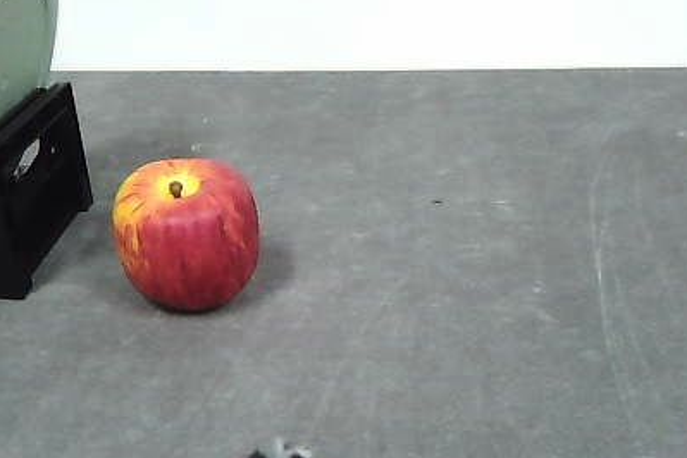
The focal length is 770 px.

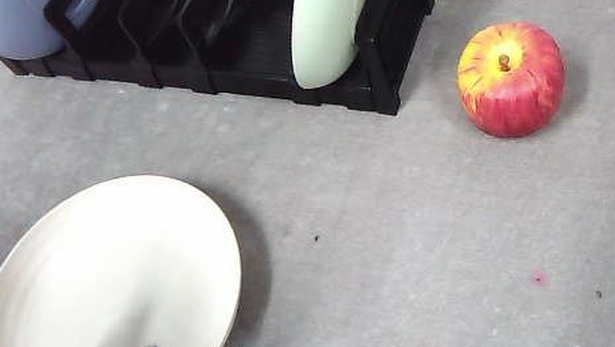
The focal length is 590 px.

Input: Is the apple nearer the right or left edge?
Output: right
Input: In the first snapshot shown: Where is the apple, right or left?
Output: left
